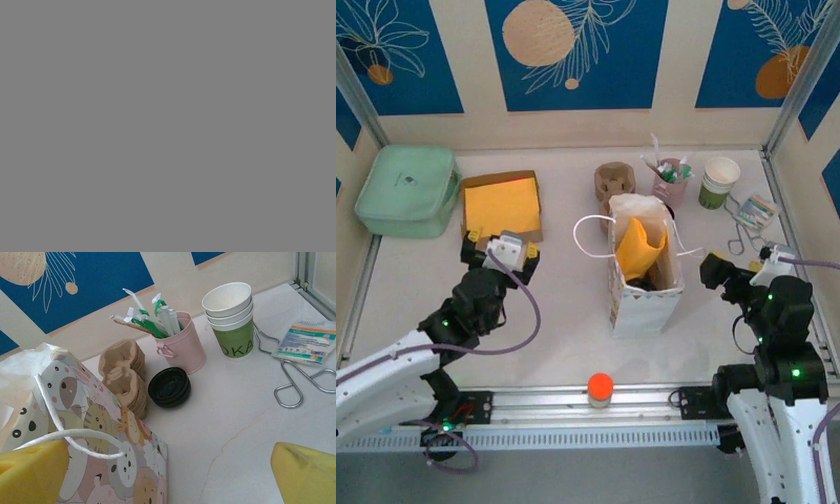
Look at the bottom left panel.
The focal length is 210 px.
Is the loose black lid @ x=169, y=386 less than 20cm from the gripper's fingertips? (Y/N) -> N.
